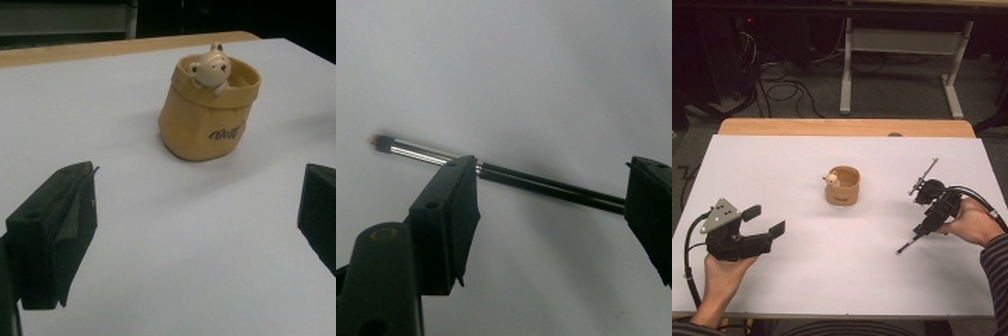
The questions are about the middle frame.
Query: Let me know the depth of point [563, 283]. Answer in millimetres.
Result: Around 145 millimetres
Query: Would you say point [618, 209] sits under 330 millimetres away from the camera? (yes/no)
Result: Yes
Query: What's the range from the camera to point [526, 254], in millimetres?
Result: Around 145 millimetres
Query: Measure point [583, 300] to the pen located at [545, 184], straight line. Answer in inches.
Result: Around 2.4 inches
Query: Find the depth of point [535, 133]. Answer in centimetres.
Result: Around 13.7 centimetres
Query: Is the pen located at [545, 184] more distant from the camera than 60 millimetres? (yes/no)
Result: Yes
